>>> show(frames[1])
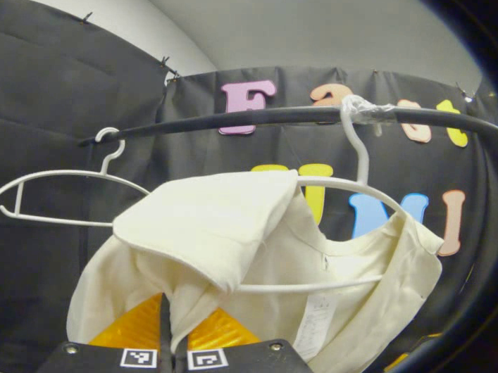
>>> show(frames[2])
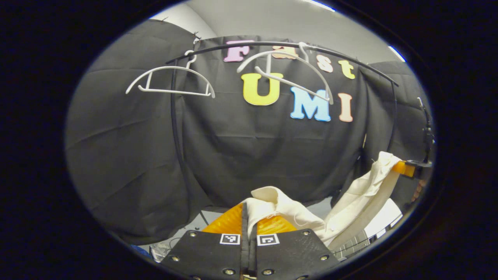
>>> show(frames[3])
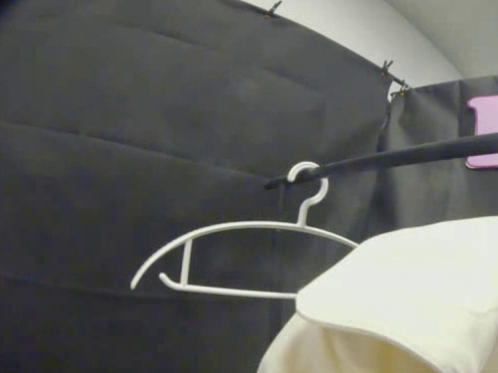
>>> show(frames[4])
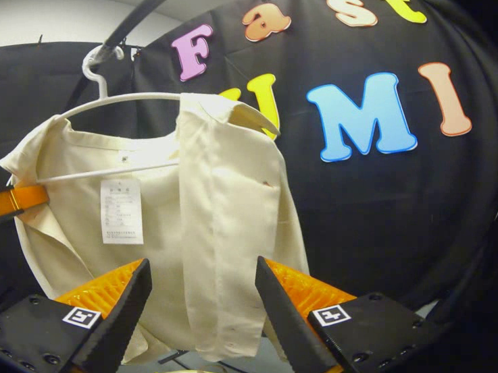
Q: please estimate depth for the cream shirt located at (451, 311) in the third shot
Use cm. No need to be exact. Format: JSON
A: {"value_cm": 9}
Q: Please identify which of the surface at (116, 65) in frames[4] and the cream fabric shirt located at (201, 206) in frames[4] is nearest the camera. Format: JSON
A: {"value": "cream fabric shirt located at (201, 206) in frames[4]"}
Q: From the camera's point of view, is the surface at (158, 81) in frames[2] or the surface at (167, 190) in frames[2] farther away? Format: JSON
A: {"value": "surface at (167, 190) in frames[2]"}
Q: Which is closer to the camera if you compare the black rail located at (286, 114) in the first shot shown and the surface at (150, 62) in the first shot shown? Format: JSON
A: {"value": "black rail located at (286, 114) in the first shot shown"}
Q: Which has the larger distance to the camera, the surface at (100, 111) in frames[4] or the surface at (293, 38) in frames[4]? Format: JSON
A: {"value": "surface at (100, 111) in frames[4]"}
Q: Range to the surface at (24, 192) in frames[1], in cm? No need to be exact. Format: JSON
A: {"value_cm": 47}
